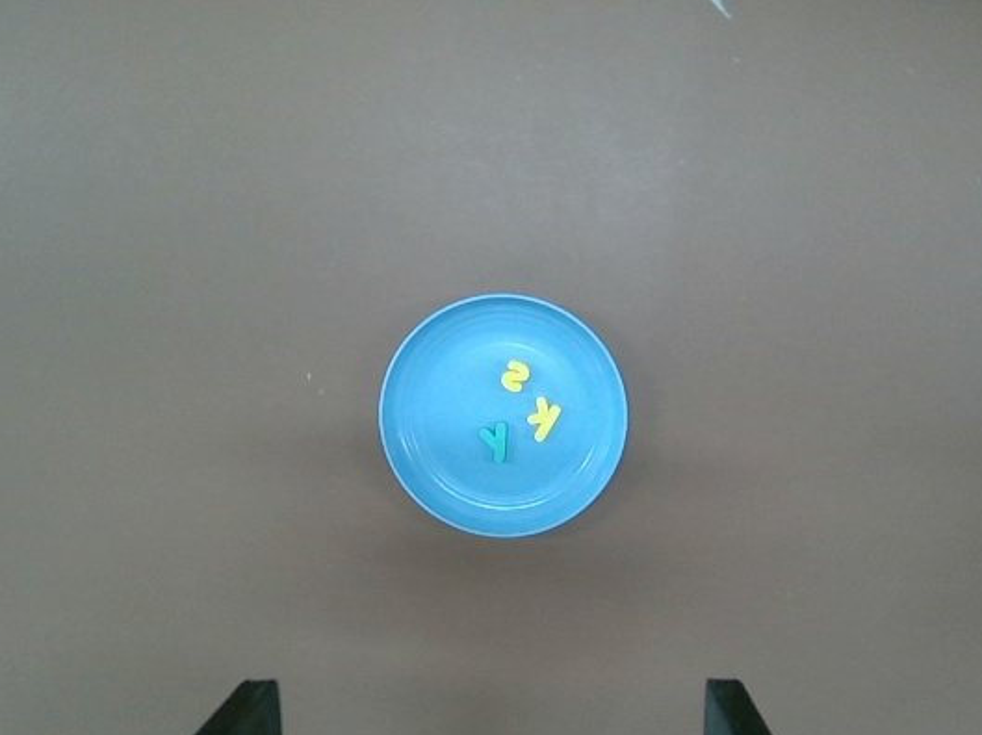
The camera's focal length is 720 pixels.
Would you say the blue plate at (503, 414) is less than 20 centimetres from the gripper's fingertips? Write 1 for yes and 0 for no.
0
